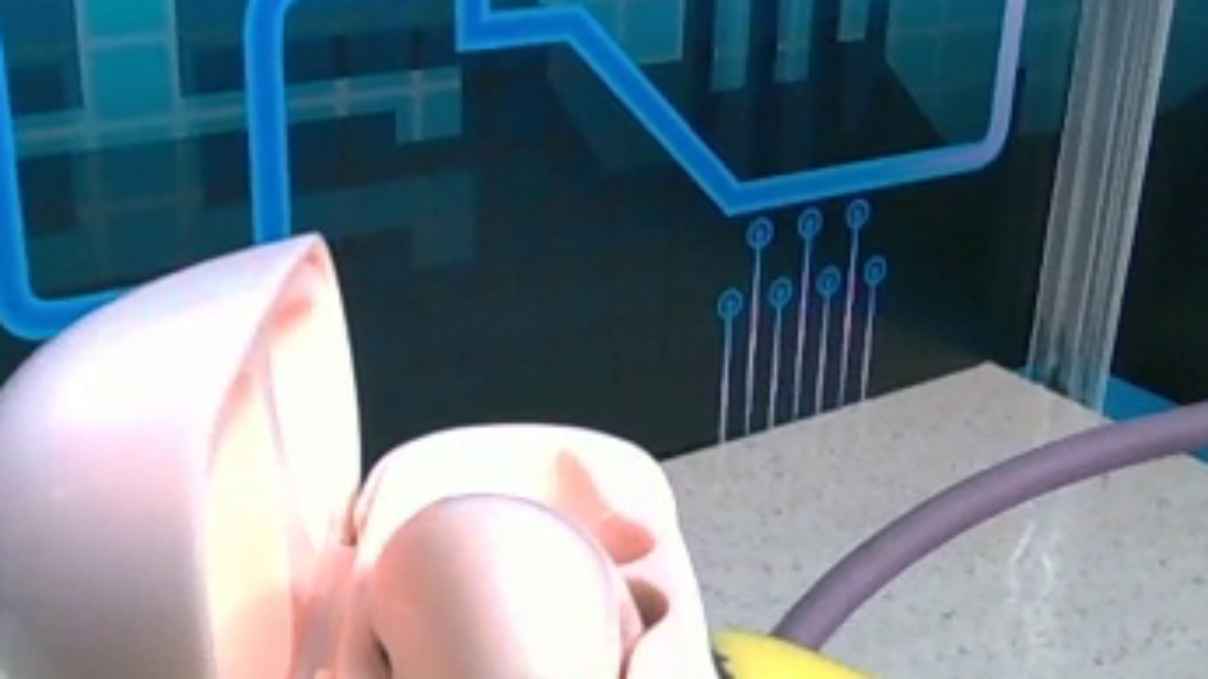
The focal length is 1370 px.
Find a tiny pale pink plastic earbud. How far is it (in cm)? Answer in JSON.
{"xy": [502, 617], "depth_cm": 6.0}
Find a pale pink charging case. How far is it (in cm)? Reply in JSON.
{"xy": [176, 530], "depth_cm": 5.6}
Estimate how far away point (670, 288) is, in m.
0.742
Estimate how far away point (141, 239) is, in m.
0.583
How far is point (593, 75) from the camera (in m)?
0.679
